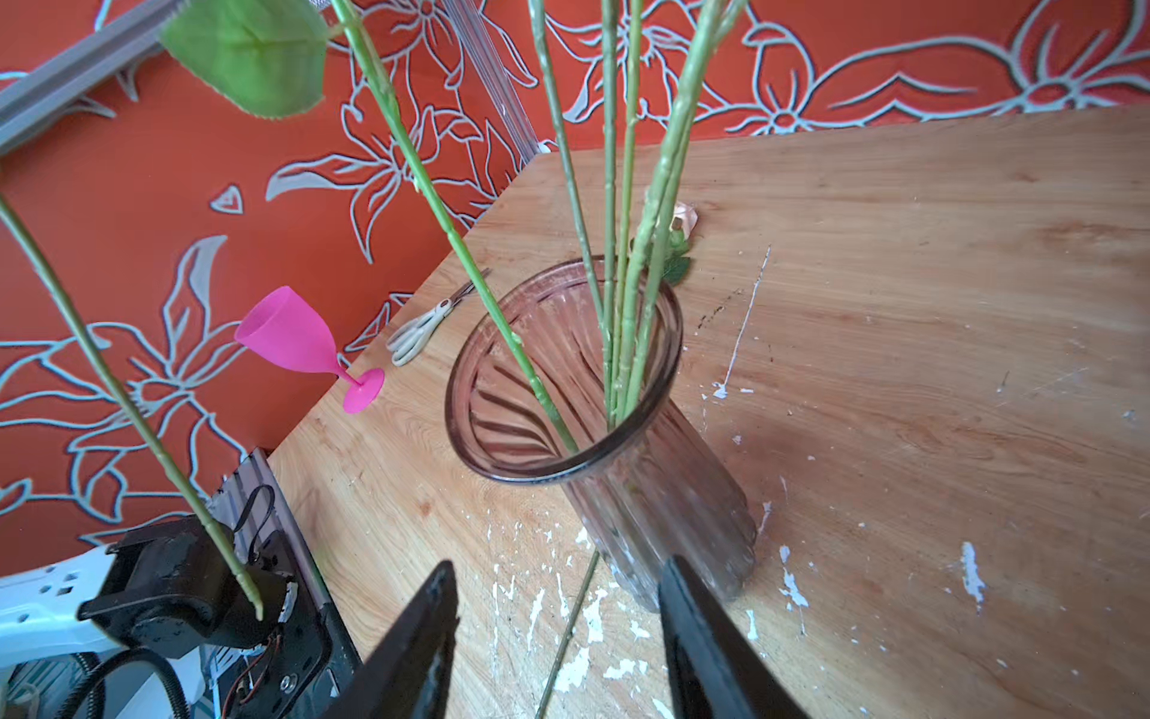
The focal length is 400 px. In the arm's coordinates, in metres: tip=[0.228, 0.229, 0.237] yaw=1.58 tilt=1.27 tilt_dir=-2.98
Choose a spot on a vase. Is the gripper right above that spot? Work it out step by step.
Vase: at (656, 498)
Where the gripper would land: (724, 687)
Error right in the image ≈ 0.007 m (measured in the arm's xy plane; from this camera angle, the point appears left of the landing spot)
Error up in the image ≈ 0.050 m
Image right, in the arm's axes = (cos(yaw), sin(yaw)) = (cos(1.58), sin(1.58)) = (-0.009, 1.000)
Image up, in the arm's axes = (-sin(yaw), cos(yaw)) = (-1.000, -0.009)
Move = error right × image right + error up × image up = 0.007 × (-0.009, 1.000) + 0.050 × (-1.000, -0.009) = (-0.050, 0.007) m
Goal = tip + move = (0.228, 0.229) + (-0.050, 0.007) = (0.178, 0.236) m
Distance to move = √((-0.050)² + 0.007²) = 0.050 m
Lined up (within 0.02 m)? 0.050 ≥ 0.02, so no
